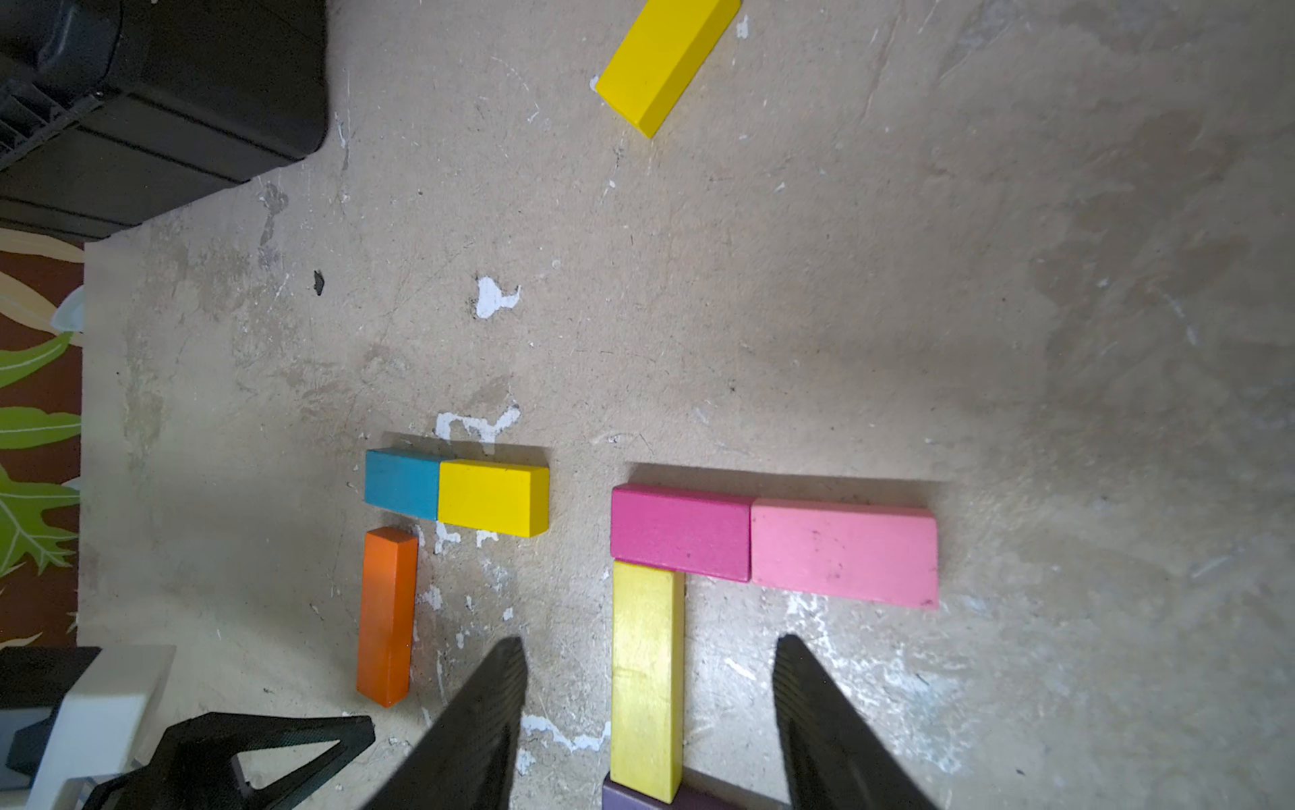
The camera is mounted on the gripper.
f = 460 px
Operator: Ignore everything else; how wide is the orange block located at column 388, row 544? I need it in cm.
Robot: 3.1
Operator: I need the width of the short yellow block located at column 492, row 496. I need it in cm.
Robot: 3.1
